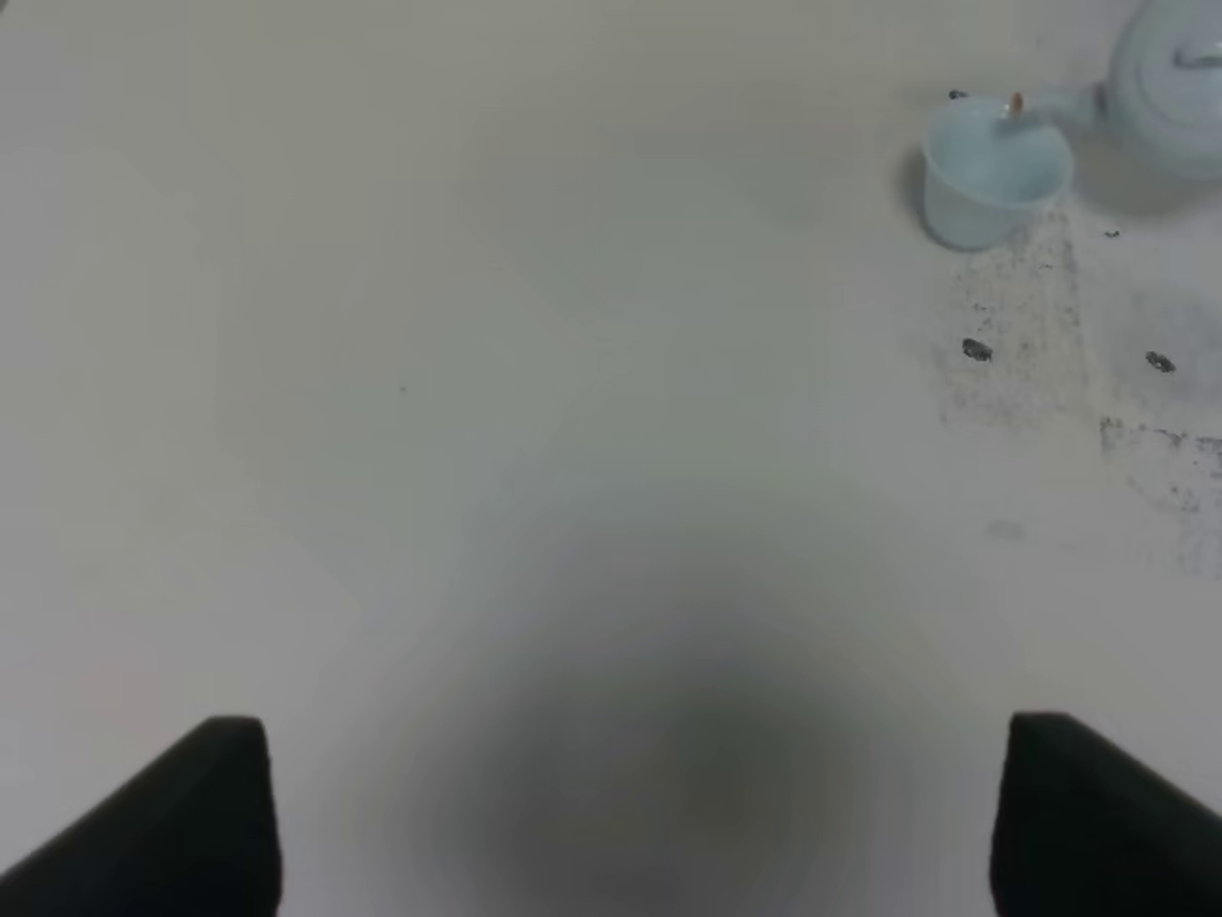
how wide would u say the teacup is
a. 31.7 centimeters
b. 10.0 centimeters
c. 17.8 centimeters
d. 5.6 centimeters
d.

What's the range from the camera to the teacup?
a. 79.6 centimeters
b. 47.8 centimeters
b.

